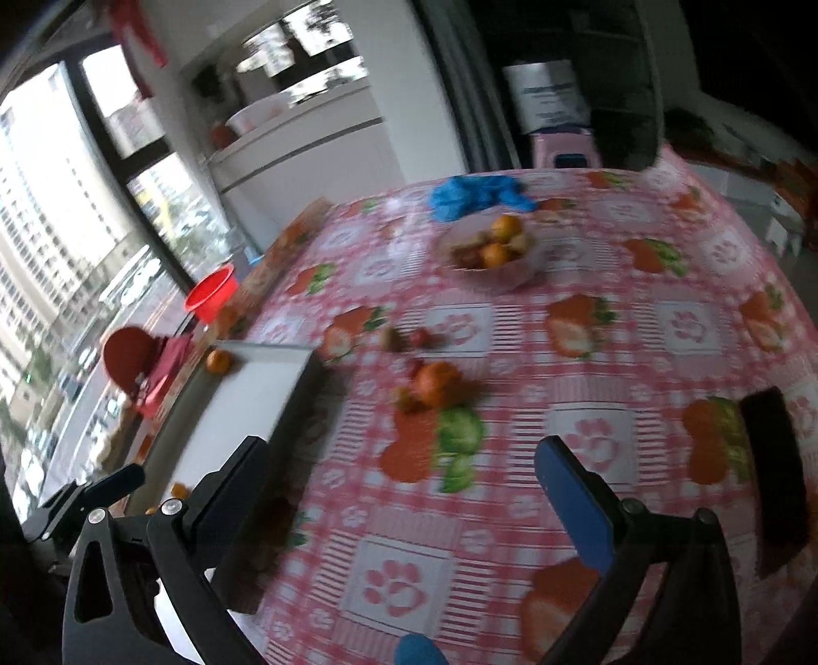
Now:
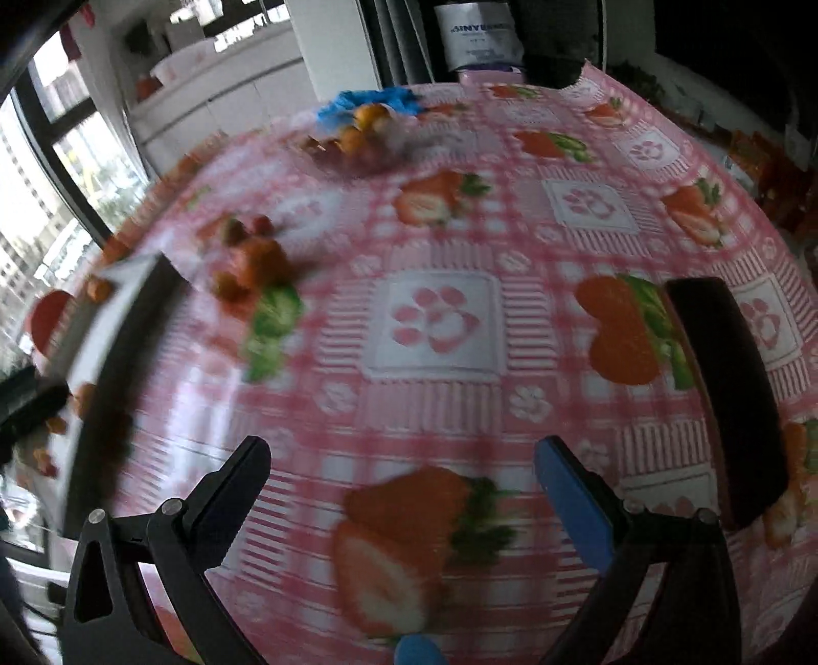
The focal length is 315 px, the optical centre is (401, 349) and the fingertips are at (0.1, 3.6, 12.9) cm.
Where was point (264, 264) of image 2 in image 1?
[450, 389]
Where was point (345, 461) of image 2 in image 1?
[533, 551]
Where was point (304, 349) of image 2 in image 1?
[494, 466]
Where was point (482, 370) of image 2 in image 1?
[624, 484]
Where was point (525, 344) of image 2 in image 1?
[649, 461]
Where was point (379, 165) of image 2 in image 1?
[520, 282]
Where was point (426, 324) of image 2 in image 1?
[587, 449]
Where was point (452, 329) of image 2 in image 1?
[605, 453]
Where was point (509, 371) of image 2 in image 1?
[639, 483]
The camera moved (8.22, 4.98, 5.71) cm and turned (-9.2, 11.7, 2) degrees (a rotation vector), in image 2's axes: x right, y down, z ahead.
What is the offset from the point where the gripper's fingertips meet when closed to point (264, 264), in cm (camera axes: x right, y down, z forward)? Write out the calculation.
In image 1: (450, 389)
Lens distortion: too large to triangulate
Estimated depth: about 19.4 cm
Right of the camera: about -9.3 cm
Down from the camera: about -5.8 cm
From the fingertips = (right, down, depth) - fingertips = (-9.3, -5.8, 19.4) - (0.1, 3.6, 12.9) = (-9.4, -9.4, 6.5) cm
If I closed now, would that point be between the fingertips? no
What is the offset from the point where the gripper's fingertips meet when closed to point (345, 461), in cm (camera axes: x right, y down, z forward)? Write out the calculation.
In image 1: (533, 551)
Lens distortion: too large to triangulate
Estimated depth: about 14.3 cm
Right of the camera: about -2.7 cm
Down from the camera: about 5.4 cm
From the fingertips = (right, down, depth) - fingertips = (-2.7, 5.4, 14.3) - (0.1, 3.6, 12.9) = (-2.8, 1.8, 1.4) cm
If I closed now, would that point be between the fingertips? no
